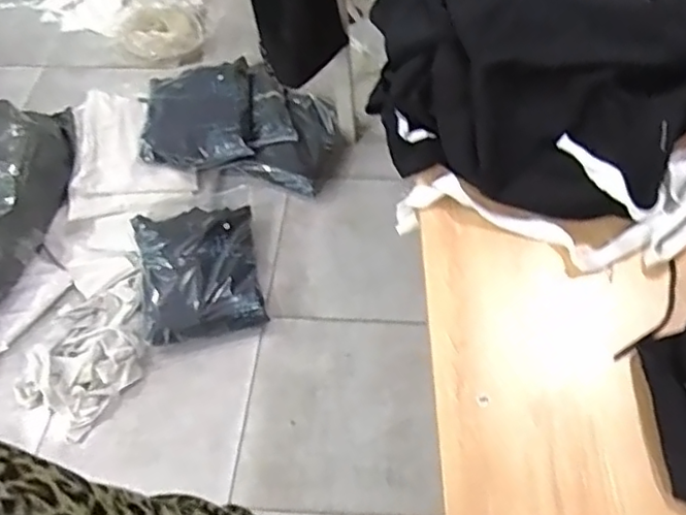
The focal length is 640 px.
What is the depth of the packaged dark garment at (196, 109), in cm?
159.8
